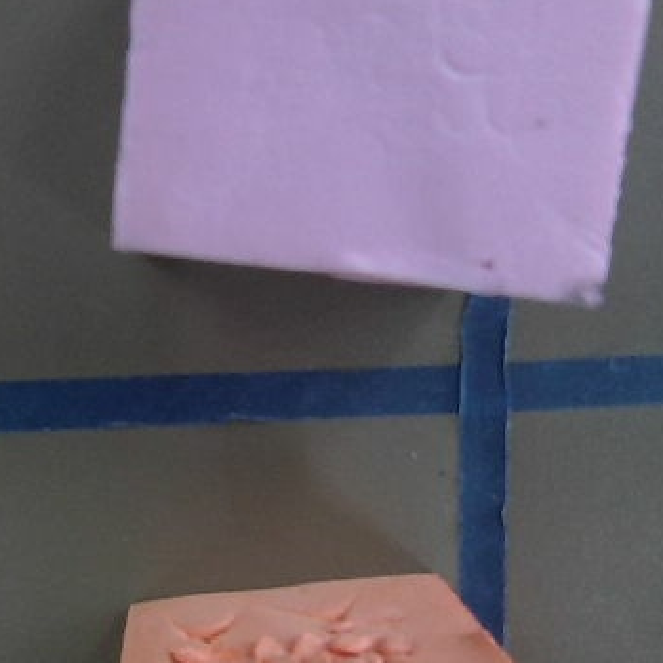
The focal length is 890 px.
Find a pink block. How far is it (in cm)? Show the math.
Location: (378, 98)
Opposite edges: (129, 65), (630, 110)
Span in pixels = √((630 − 129)² + (110 − 65)²) = 503 px
True span ≈ 6.0 cm
Depth = focal length × true span / span in pixels = 890 × 6.0 / 503 = 10.6 cm
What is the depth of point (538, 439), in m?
0.173
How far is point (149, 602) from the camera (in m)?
0.171
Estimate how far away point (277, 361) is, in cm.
16.8
